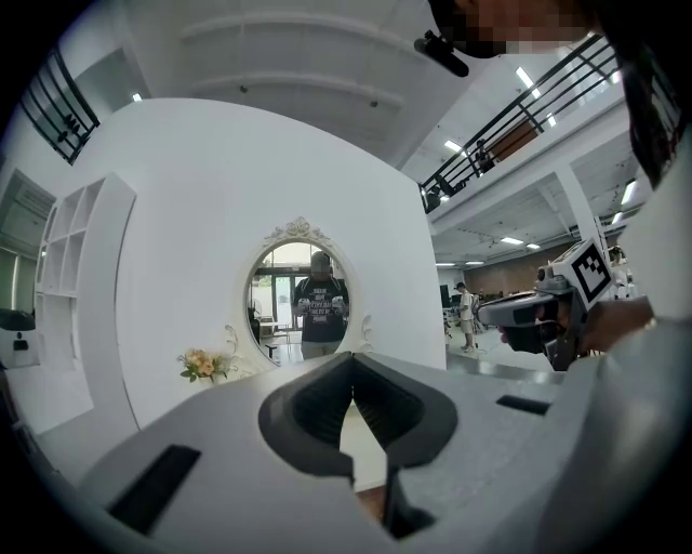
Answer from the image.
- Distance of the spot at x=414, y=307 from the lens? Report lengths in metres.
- 0.821 metres.
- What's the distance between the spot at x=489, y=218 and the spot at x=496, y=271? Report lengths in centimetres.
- 338.2 centimetres.
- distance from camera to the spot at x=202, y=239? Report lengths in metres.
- 0.554 metres.
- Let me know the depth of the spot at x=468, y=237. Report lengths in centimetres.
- 345.1 centimetres.
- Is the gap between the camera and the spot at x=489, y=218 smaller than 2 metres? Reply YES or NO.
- NO.
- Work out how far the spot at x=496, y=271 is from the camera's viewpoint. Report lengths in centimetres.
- 451.6 centimetres.
